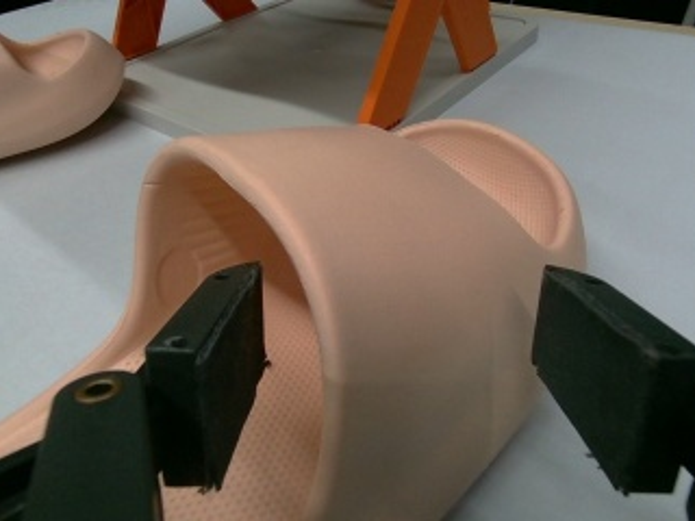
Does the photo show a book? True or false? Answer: false
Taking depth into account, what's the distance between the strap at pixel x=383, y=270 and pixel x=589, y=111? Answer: about 23.8 centimetres
